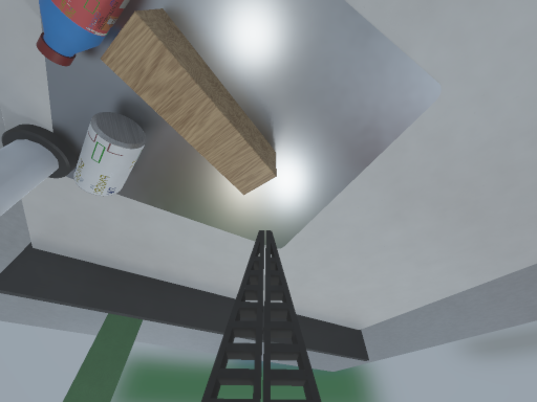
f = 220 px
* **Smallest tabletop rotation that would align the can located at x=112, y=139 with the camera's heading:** 40°
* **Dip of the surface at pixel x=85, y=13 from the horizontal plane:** 30°
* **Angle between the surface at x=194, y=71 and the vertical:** 1°
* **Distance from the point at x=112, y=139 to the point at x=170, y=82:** 12.0cm
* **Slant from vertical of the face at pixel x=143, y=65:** 90°
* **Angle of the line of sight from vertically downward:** 43°
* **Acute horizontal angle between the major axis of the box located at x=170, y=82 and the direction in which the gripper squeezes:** 53°
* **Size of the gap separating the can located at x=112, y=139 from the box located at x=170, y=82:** 7.3cm
